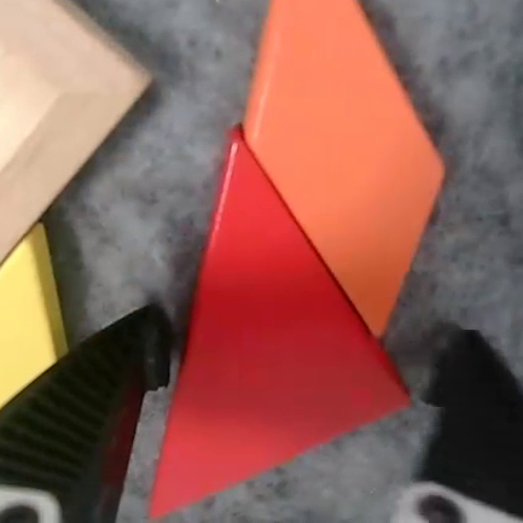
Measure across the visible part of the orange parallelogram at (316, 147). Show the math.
Actual size ≈ 2.5 cm
Edge pixels: (266, 174), (408, 99)
Size in pixels = √((408 − 266)² + (174 − 99)²) = 161 px
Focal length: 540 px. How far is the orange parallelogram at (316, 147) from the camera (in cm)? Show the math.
Distance from the camera = focal length × actual size ÷ size in pixels = 540 × 2.5 ÷ 161 = 8.4 cm
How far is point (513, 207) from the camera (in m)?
0.101
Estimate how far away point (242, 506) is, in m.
0.134
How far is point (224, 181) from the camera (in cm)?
9.2
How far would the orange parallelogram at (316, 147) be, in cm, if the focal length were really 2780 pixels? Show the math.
Distance from the camera = focal length × actual size ÷ size in pixels = 2780 × 2.5 ÷ 161 = 43.2 cm
